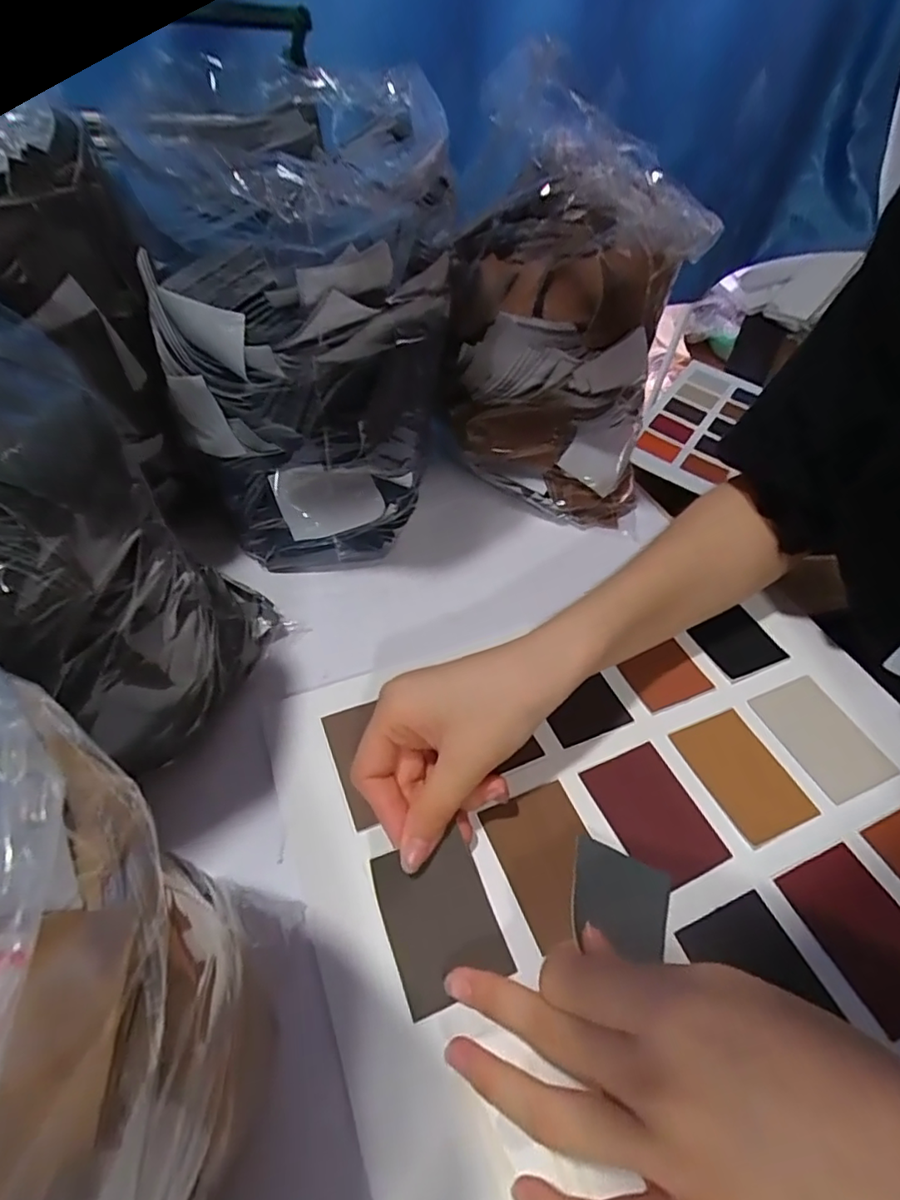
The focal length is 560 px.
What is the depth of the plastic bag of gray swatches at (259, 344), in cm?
35.0
